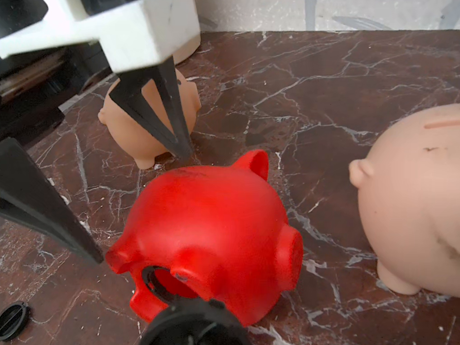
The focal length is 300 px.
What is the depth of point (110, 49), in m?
0.12
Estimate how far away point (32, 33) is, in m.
0.13
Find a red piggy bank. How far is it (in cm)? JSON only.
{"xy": [209, 241], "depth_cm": 16.3}
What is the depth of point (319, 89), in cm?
39.5
